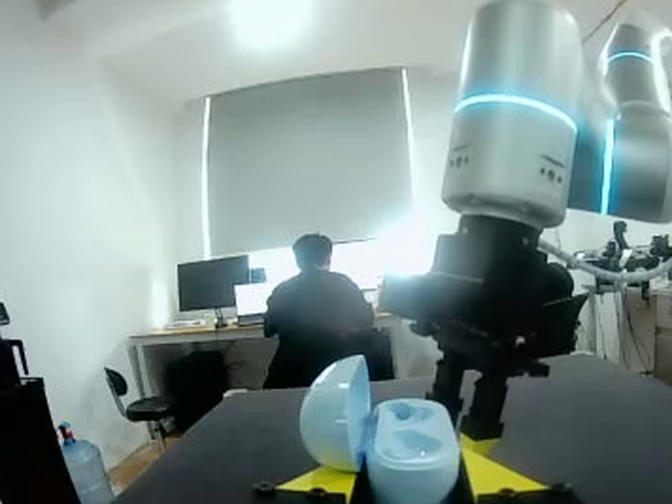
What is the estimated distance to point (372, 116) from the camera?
2.771 metres

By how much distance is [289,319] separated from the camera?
1782mm

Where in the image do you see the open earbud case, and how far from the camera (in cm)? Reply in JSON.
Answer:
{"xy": [406, 482], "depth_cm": 8.2}

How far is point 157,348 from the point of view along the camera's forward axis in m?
2.427

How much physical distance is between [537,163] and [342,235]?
2.494 m

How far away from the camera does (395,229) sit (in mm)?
2683

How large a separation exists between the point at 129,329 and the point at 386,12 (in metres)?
2.457

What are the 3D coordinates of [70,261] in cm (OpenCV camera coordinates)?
(-147.2, -0.4, 183.5)

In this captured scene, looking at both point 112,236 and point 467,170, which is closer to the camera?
point 467,170

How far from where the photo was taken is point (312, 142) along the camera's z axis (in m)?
2.813

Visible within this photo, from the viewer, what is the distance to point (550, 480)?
25.1 centimetres

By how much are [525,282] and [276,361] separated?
5.434 ft

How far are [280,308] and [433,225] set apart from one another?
1.316 meters

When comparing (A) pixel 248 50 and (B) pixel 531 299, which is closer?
(B) pixel 531 299

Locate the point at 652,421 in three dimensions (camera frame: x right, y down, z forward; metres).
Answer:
(0.333, 0.176, 0.295)

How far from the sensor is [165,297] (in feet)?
8.804

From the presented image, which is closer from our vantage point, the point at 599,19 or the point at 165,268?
the point at 599,19

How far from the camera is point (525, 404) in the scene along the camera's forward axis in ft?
1.437
